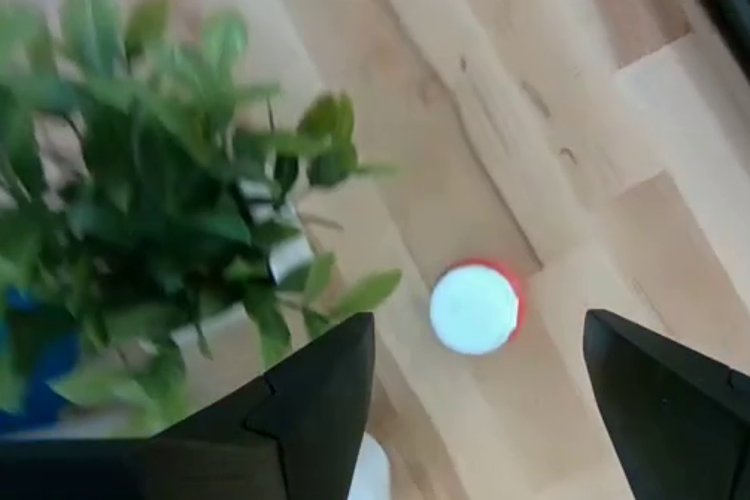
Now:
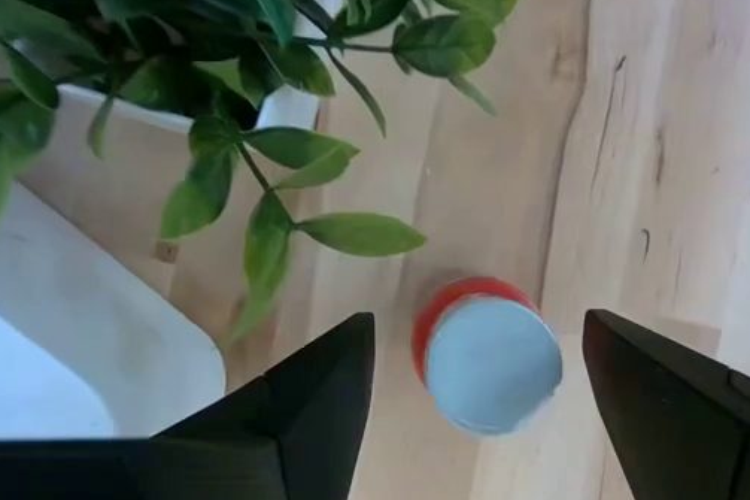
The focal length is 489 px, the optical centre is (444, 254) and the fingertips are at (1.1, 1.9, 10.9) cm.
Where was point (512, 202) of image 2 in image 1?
[463, 199]
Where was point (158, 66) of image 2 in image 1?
[208, 288]
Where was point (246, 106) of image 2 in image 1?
[263, 277]
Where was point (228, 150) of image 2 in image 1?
[270, 305]
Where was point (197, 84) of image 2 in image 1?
[233, 285]
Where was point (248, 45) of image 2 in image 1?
[236, 245]
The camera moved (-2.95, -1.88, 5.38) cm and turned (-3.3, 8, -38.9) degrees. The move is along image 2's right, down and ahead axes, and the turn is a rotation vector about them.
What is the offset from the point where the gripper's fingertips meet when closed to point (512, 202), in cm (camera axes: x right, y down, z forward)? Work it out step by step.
In image 1: (463, 199)
Lens distortion: small
Corrected for the turn = (463, 199) rotated by (3.3, -8, 38.9) degrees = (439, 174)
Parallax in x = 439 - 512 = -73 px
Pixels from centre = 439 - 444 = -5 px
Depth = (focal length × move right - pixels from centre × move ahead) / parallax = (489 × (-2.95) - (-5) × 5.38) / (-73) = (-1442.55 - (-26.9)) / (-73) = -1415.65 / (-73) = 19.4 cm
Right of the camera = (x - centre x) × depth / focal length = (512 - 444) × 19.4 / 489 = 2.7 cm
Down from the camera = (y - centre y) × depth / focal length = (202 - 254) × 19.4 / 489 = -2.1 cm
Offset = (right, down, depth) - fingertips = (2.7, -2.1, 19.4) - (1.1, 1.9, 10.9) = (1.6, -4.0, 8.5) cm
If I closed now, would that point be between the fingertips? no
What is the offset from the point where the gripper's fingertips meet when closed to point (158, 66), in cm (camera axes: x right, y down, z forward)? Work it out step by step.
In image 1: (208, 288)
Lens distortion: small
Corrected for the turn = (208, 288) rotated by (3.3, -8, 38.9) degrees = (165, 71)
Parallax in x = 165 - 158 = 7 px, too small to triangulate
Depth ≈ 11.3 cm
Right of the camera = (x - centre x) × depth / focal length = (158 - 444) × 11.3 / 489 = -6.6 cm
Down from the camera = (y - centre y) × depth / focal length = (66 - 254) × 11.3 / 489 = -4.3 cm
Offset = (right, down, depth) - fingertips = (-6.6, -4.3, 11.3) - (1.1, 1.9, 10.9) = (-7.7, -6.2, 0.4) cm
If I closed now, would that point be between the fingertips? no
